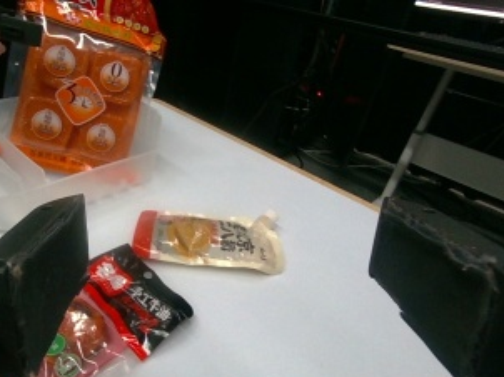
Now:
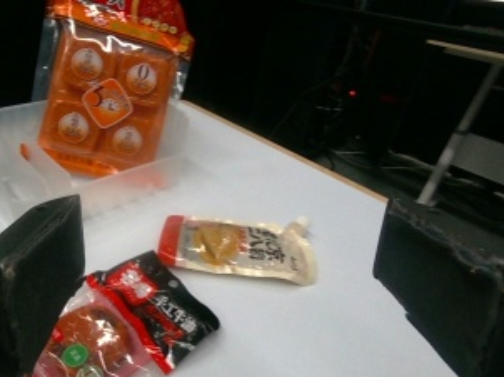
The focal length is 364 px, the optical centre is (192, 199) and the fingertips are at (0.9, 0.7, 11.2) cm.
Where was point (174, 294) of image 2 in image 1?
[149, 285]
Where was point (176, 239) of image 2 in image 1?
[150, 233]
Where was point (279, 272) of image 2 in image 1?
[249, 263]
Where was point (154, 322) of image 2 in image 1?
[130, 311]
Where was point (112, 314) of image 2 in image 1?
[89, 305]
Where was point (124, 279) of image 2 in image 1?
[99, 271]
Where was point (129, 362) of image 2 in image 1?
[106, 350]
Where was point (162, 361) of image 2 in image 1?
[138, 348]
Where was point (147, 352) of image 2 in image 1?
[124, 340]
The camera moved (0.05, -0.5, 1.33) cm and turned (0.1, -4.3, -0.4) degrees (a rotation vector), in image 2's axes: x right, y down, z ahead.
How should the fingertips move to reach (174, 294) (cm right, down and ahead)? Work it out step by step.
Same point in image 1: (149, 285)
Lens distortion: small
Corrected for the turn = (149, 285) rotated by (-0.1, 4.3, 0.4) degrees = (176, 285)
Parallax in y = 285 - 294 = -9 px, too small to triangulate
Depth ≈ 31.7 cm
Right of the camera = (x - centre x) · depth / focal length = (174 - 192) · 31.7 / 364 = -1.6 cm
Down from the camera = (y - centre y) · depth / focal length = (294 - 199) · 31.7 / 364 = 8.3 cm
Offset = (right, down, depth) - fingertips = (-1.6, 8.3, 31.7) - (0.9, 0.7, 11.2) = (-2.5, 7.6, 20.5) cm
Between the fingers? no
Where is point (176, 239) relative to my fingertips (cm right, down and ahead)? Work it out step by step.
Same point in image 1: (150, 233)
Lens distortion: small
Corrected for the turn = (150, 233) rotated by (-0.1, 4.3, 0.4) degrees = (177, 233)
Parallax in y = 233 - 239 = -6 px, too small to triangulate
Depth ≈ 37.9 cm
Right of the camera = (x - centre x) · depth / focal length = (176 - 192) · 37.9 / 364 = -1.7 cm
Down from the camera = (y - centre y) · depth / focal length = (239 - 199) · 37.9 / 364 = 4.2 cm
Offset = (right, down, depth) - fingertips = (-1.7, 4.2, 37.9) - (0.9, 0.7, 11.2) = (-2.6, 3.5, 26.7) cm
Between the fingers? no
